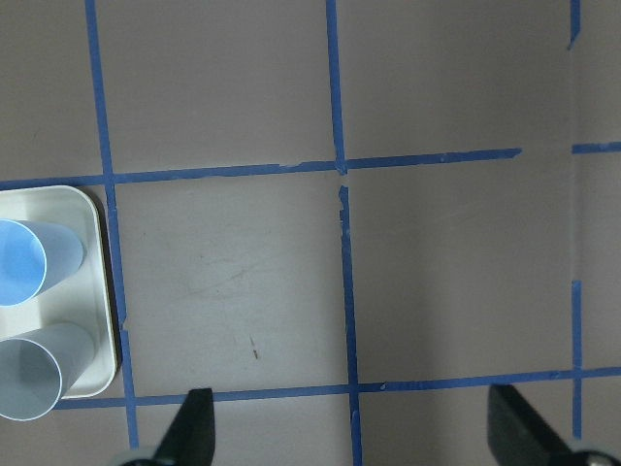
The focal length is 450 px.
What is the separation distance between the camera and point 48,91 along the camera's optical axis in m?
0.456

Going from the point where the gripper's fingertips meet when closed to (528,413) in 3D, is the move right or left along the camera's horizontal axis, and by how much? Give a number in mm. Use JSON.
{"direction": "right", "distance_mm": 47}

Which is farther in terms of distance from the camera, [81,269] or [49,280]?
[81,269]

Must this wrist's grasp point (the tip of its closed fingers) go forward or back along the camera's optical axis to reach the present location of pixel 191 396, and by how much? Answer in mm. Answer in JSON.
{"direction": "back", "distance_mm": 21}

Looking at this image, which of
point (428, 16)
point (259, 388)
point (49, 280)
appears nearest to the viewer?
point (49, 280)

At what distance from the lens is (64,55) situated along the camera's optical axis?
0.453 metres

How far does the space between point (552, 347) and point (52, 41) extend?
607mm

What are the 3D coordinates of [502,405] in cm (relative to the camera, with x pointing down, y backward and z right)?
(5.1, -13.5, 5.7)

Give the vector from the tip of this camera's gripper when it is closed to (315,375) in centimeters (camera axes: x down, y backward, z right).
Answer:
(9.3, -32.2, -1.0)

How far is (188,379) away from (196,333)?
0.051 metres

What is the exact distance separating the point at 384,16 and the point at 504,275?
0.956 ft

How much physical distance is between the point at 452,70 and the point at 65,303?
0.467m

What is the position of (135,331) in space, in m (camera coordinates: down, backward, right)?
(0.103, -0.478, -0.189)

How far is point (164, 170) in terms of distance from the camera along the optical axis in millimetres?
463

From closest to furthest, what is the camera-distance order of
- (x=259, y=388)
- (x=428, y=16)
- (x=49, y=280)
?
(x=49, y=280) < (x=428, y=16) < (x=259, y=388)

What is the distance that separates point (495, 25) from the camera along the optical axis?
0.450 m

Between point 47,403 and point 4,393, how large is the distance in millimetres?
38

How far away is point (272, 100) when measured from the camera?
457 millimetres

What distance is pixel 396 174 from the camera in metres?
0.463

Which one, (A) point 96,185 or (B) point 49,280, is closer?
(B) point 49,280

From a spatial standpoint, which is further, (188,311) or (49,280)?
(188,311)

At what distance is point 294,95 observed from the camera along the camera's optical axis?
1.497ft

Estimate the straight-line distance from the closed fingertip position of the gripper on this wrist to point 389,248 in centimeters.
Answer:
32.0

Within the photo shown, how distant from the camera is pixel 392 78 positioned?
1.493ft

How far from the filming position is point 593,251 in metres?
0.471

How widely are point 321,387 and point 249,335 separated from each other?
96 mm

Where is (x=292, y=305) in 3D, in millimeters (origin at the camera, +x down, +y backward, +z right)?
(75, -475, -22)
